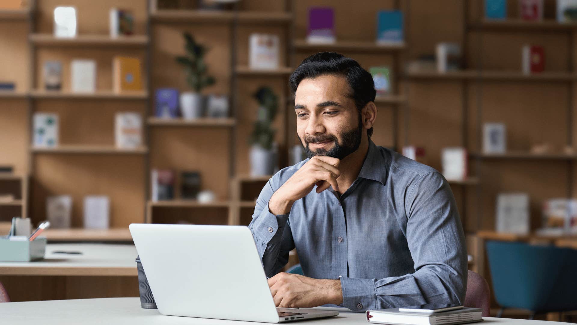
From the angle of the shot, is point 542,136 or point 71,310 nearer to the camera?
point 71,310

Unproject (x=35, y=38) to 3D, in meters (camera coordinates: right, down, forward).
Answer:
(-1.87, -0.91, 4.65)

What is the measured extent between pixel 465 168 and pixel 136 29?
110 inches

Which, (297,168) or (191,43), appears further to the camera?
(191,43)

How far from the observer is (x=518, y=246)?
3.65m

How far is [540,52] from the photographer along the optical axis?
5117 mm

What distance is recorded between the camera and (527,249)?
142 inches

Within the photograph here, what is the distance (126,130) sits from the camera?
4738mm

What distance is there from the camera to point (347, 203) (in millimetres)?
1817

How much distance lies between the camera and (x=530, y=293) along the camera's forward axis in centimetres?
357

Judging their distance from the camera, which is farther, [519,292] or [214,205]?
[214,205]

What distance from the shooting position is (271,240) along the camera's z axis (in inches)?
68.9

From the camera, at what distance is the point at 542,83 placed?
5.25m

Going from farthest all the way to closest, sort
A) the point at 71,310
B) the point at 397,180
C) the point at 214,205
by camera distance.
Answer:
the point at 214,205, the point at 397,180, the point at 71,310

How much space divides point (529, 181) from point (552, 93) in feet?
2.51

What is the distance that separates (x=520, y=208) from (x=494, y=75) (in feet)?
3.58

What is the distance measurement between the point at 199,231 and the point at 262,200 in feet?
2.21

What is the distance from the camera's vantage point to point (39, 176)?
16.0ft

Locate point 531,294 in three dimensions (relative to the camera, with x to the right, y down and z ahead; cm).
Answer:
(138, 75, 357)

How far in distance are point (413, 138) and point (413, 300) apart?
147 inches

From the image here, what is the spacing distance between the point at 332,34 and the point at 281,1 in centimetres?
54

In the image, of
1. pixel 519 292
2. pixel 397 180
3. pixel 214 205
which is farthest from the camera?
pixel 214 205

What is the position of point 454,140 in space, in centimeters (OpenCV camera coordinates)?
(136, -18, 518)
